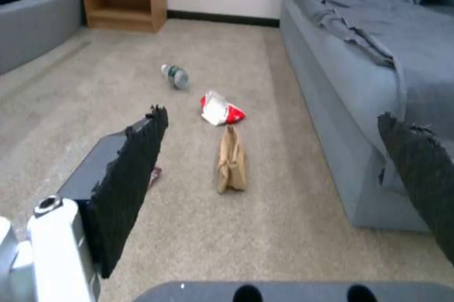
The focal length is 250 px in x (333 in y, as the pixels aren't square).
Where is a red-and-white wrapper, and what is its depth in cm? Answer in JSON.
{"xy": [219, 112], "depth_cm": 88.6}
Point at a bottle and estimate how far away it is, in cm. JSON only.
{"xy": [176, 74], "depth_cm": 101.2}
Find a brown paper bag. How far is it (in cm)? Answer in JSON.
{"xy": [232, 155], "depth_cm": 69.8}
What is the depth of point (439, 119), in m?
0.430
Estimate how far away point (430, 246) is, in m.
0.588
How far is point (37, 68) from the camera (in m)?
1.066
